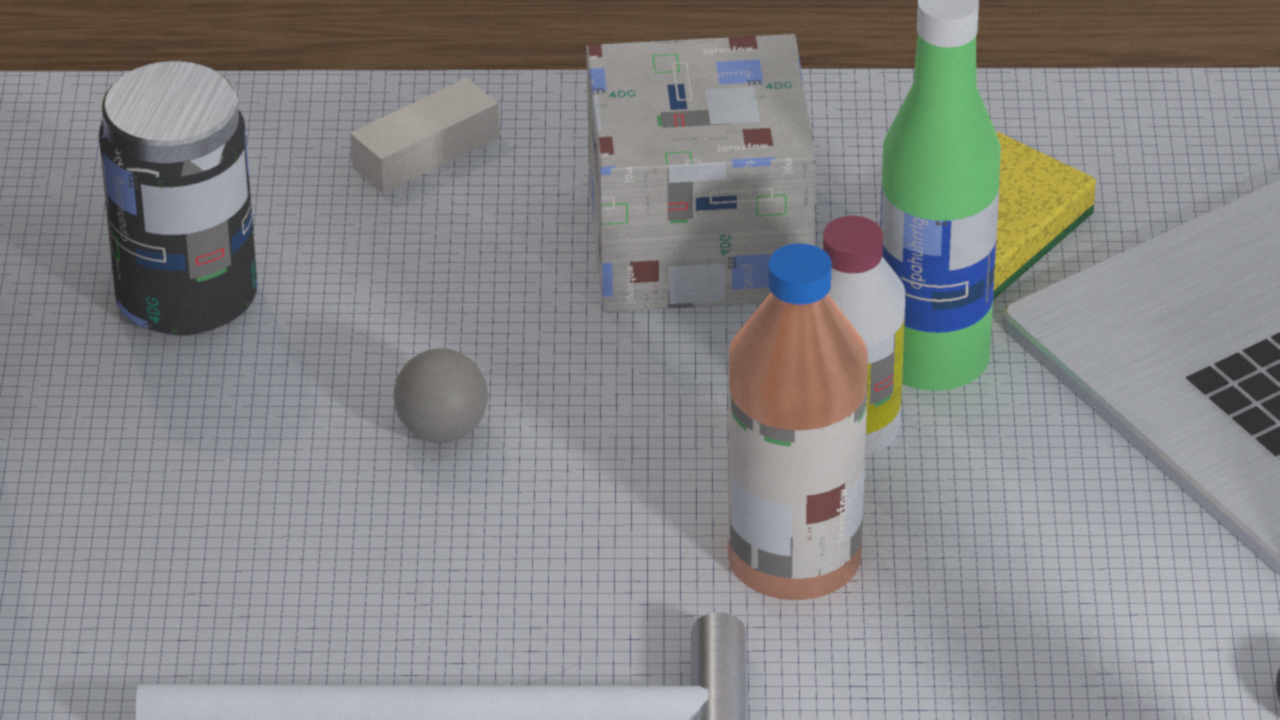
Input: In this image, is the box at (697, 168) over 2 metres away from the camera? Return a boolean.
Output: true
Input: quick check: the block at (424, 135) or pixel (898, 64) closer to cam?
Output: the block at (424, 135)
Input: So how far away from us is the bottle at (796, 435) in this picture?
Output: 2.35 metres
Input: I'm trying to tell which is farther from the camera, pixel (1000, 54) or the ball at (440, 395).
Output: pixel (1000, 54)
